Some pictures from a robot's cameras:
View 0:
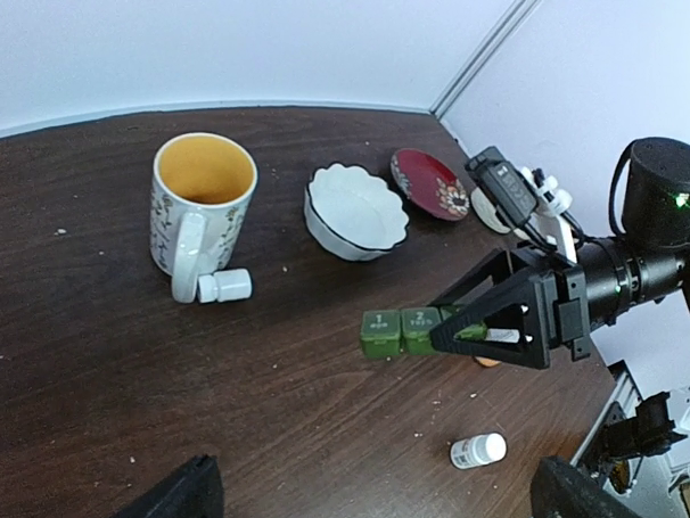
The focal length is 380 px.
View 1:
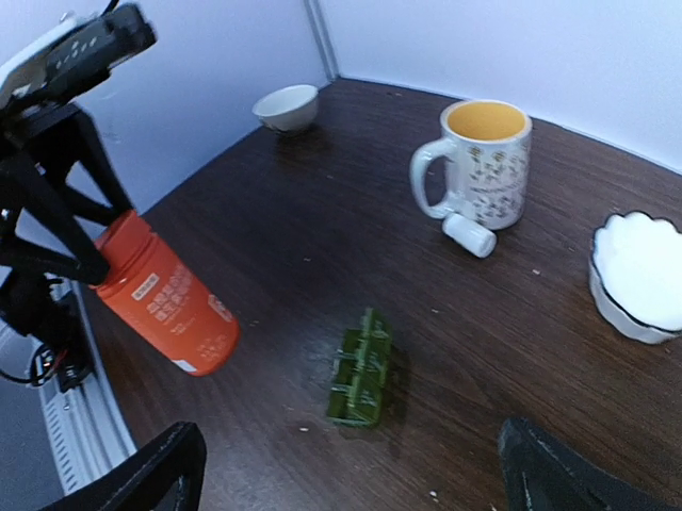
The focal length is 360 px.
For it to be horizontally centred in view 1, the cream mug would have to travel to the left.
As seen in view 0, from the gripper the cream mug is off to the left.
